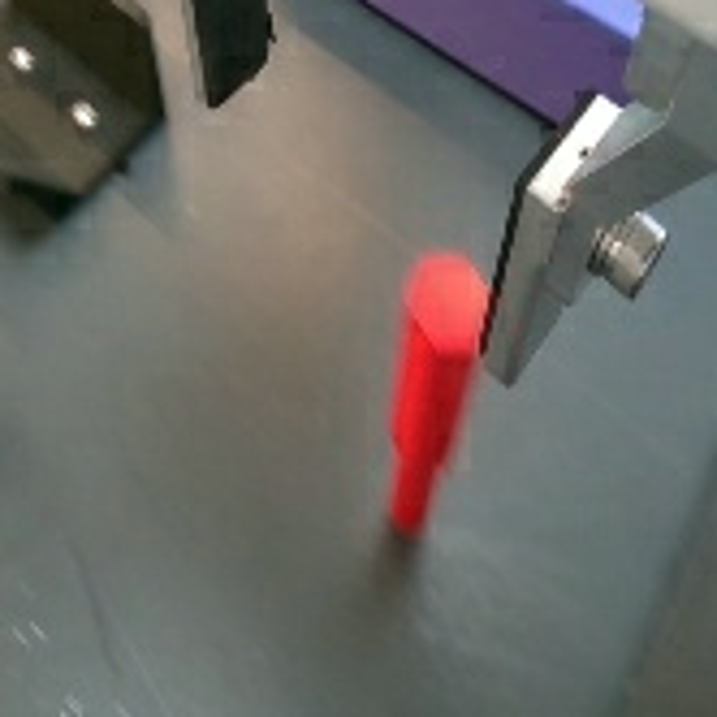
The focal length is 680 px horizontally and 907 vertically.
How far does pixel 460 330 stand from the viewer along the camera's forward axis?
168 mm

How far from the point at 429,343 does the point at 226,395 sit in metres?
0.126

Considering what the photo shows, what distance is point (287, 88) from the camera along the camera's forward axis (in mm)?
347

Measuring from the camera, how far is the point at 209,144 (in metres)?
0.328

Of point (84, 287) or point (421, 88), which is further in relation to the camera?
point (421, 88)

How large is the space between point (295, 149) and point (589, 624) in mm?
204

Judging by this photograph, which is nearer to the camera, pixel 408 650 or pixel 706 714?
pixel 706 714

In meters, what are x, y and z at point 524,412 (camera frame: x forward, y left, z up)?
(0.275, -0.066, -0.016)

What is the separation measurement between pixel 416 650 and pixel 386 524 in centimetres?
3.5

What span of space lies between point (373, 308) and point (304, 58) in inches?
5.04

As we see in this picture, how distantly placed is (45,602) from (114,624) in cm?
2.6

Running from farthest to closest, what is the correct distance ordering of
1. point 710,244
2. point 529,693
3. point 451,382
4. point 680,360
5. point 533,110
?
point 533,110 > point 710,244 > point 680,360 > point 529,693 > point 451,382

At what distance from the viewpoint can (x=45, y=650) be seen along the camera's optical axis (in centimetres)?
22.7

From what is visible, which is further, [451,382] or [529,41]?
[529,41]

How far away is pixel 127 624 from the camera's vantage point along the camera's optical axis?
232 mm

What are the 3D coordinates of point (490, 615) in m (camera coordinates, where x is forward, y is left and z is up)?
(0.241, -0.046, -0.067)

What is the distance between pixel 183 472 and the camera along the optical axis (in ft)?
0.841

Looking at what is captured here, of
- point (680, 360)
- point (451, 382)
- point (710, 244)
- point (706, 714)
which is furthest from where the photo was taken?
point (710, 244)

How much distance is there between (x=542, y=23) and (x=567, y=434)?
5.70 inches

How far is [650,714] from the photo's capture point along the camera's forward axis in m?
0.216

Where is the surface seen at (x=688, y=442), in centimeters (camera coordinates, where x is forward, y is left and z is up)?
(27.2, -13.0, -2.5)

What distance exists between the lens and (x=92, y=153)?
12.38 inches

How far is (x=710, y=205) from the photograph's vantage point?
1.066 feet
